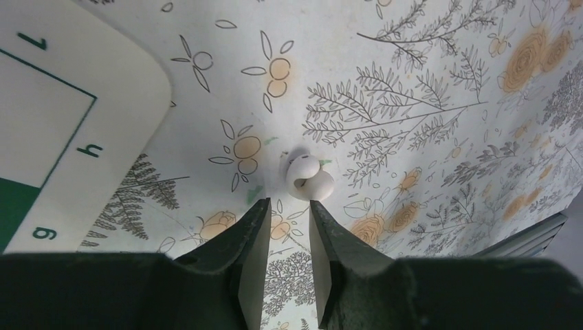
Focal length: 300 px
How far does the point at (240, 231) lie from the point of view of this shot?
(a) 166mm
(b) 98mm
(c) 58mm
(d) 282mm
b
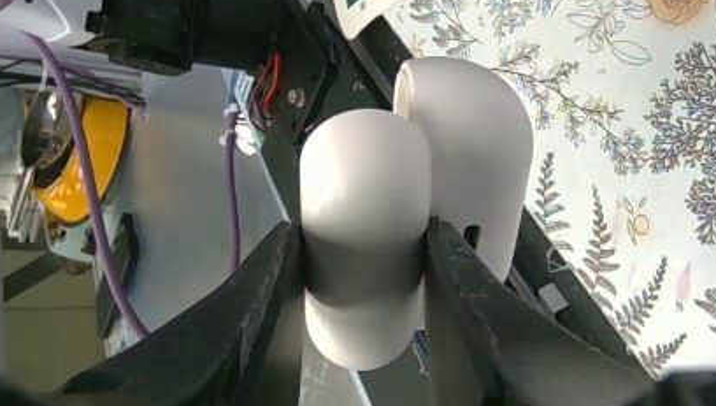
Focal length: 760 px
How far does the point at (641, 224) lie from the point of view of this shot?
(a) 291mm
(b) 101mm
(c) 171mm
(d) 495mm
a
